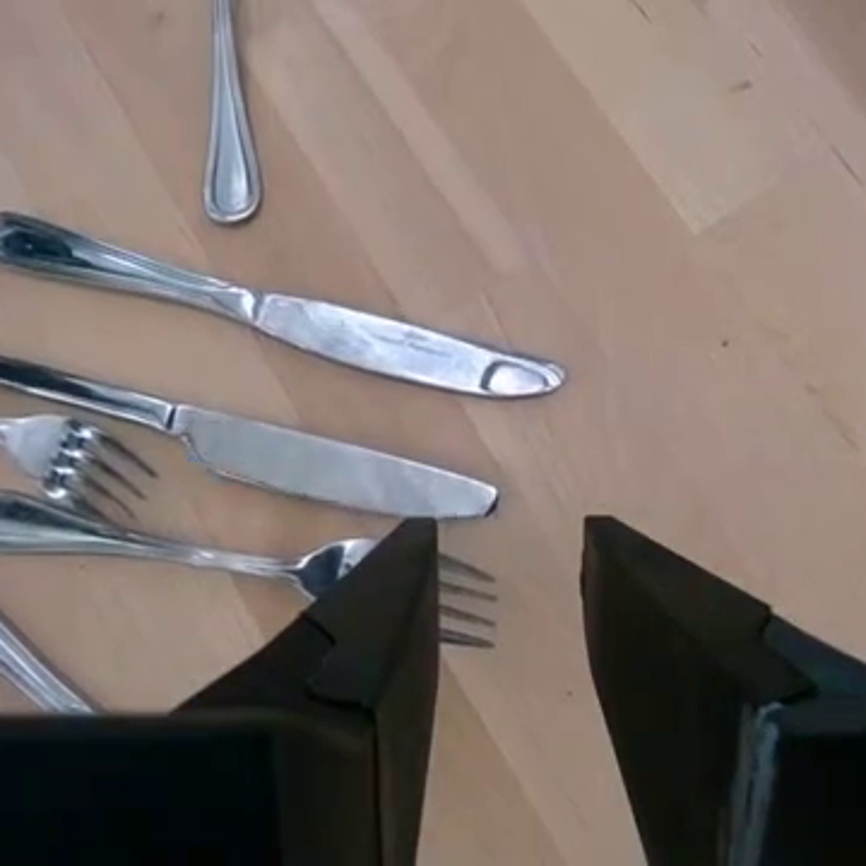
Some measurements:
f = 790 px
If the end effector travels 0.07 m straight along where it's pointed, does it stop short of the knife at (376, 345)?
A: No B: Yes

B

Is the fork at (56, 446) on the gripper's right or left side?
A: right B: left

B

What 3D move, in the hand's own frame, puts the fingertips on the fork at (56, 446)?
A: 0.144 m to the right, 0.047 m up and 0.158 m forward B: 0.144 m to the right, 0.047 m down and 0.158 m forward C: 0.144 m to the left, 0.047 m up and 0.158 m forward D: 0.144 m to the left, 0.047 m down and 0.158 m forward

D

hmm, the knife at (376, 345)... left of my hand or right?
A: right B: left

B

